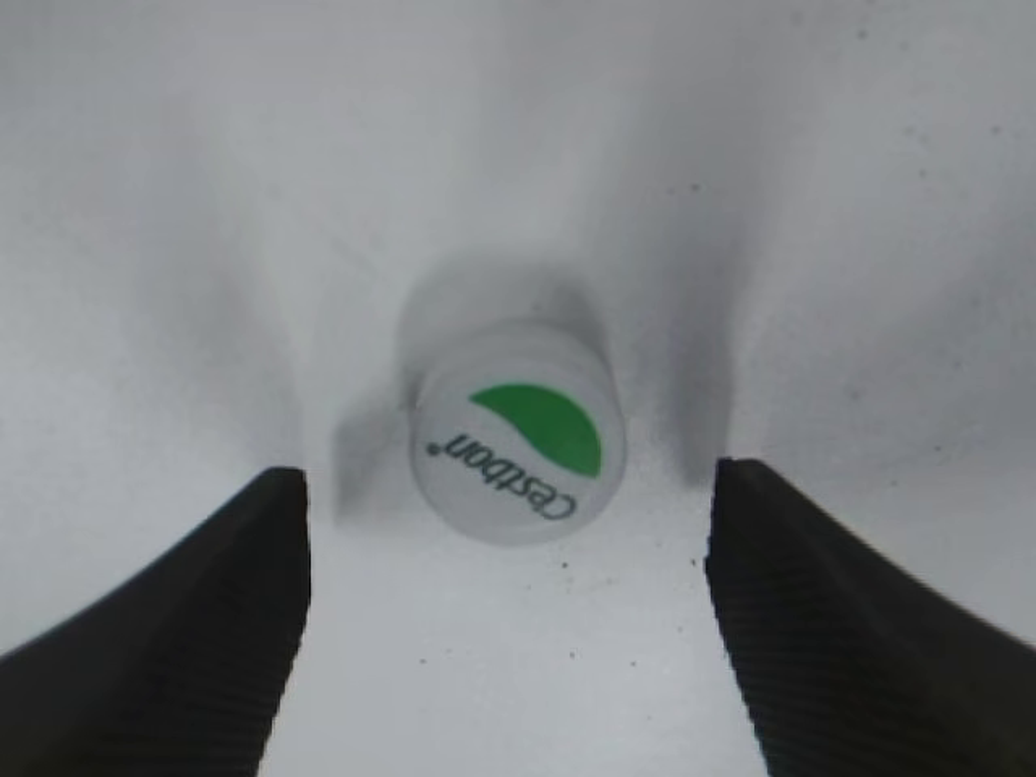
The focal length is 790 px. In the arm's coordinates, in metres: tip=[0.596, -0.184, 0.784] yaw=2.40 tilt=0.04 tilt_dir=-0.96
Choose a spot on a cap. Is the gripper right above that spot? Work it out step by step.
Cap: pixel (515, 428)
Going straight down, the gripper lands at: (514, 525)
Gap right in the picture ≈ 0.001 m
Gap up in the picture ≈ 0.020 m
Picture right, in the arm's axes = (cos(yaw), sin(yaw)) = (cos(2.40), sin(2.40)) = (-0.737, 0.675)
Picture up, in the arm's axes = (-sin(yaw), cos(yaw)) = (-0.675, -0.737)
Move = gap right × picture right + gap up × picture up = 0.001 × (-0.737, 0.675) + 0.020 × (-0.675, -0.737) = (-0.014, -0.014) m
Goal = tip + move = (0.596, -0.184) + (-0.014, -0.014) = (0.582, -0.198) m
Distance to move = √((-0.014)² + (-0.014)²) = 0.01980 m
Lined up (within 0.02 m)? 0.01980 < 0.02, so yes
